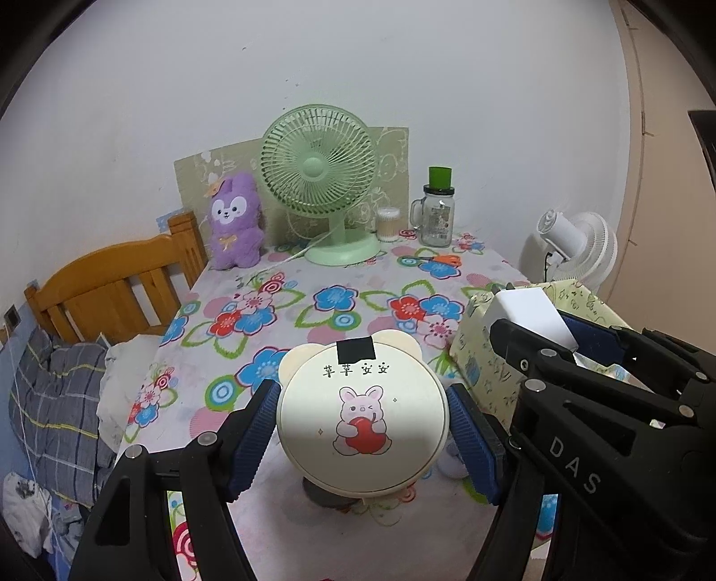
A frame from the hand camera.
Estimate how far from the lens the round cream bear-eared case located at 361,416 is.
0.107 m.
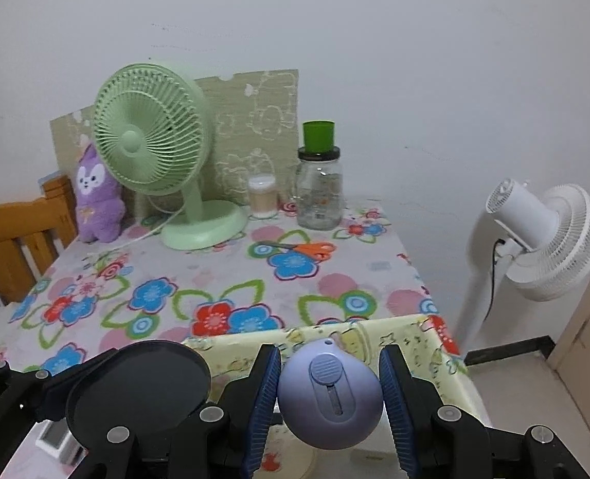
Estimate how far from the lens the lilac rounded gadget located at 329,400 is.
0.099 m.
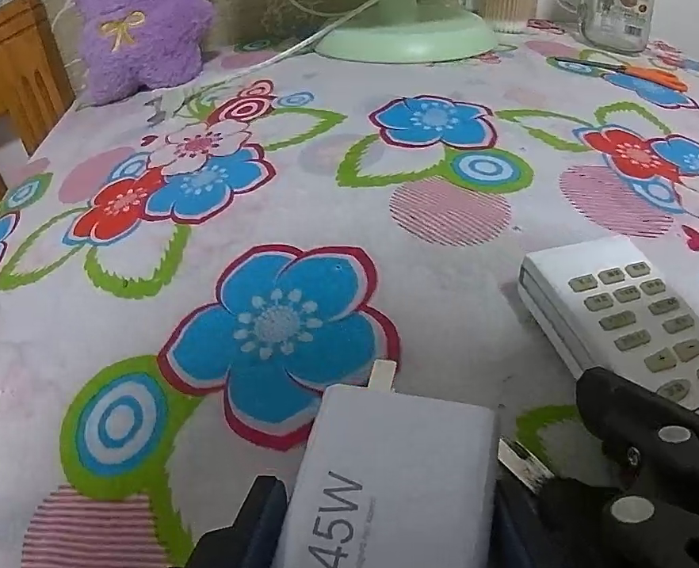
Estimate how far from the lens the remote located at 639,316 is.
0.128 m.
